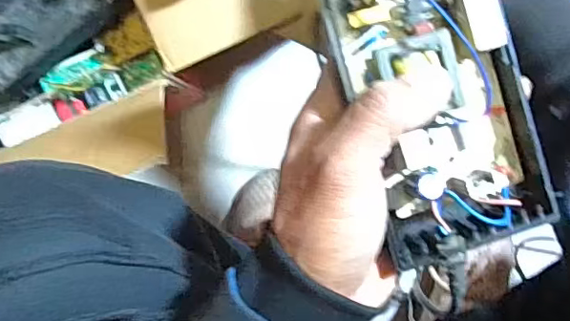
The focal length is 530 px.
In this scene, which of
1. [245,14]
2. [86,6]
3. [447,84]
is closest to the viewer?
[447,84]

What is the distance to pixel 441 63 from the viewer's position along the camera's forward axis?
23.2 centimetres

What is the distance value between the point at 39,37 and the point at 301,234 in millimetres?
478

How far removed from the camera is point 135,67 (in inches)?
24.28

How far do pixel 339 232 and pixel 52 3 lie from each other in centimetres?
48.9

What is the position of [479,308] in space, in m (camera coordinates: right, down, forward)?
(0.229, 0.173, 0.616)

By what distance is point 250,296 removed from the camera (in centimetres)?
24.0

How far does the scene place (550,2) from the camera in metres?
0.285

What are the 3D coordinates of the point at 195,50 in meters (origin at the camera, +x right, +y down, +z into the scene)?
(-0.082, -0.103, 0.507)

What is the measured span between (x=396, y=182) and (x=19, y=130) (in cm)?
44.4

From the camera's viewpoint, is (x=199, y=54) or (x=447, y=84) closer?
(x=447, y=84)

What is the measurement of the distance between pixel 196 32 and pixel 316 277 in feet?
1.113

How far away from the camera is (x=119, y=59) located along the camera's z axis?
60.5cm

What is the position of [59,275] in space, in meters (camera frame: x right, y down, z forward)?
(-0.102, 0.052, 0.267)

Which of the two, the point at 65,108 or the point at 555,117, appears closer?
the point at 555,117

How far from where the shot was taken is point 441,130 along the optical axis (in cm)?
25.4

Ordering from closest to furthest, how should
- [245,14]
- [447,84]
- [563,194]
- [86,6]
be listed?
[447,84]
[563,194]
[245,14]
[86,6]

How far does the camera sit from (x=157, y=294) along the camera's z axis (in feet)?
0.953

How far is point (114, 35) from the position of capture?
1.969 ft

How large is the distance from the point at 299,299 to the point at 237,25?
1.099 feet

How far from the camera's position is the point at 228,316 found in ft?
0.776

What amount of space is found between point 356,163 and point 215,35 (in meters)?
0.328

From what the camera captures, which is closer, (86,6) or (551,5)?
(551,5)
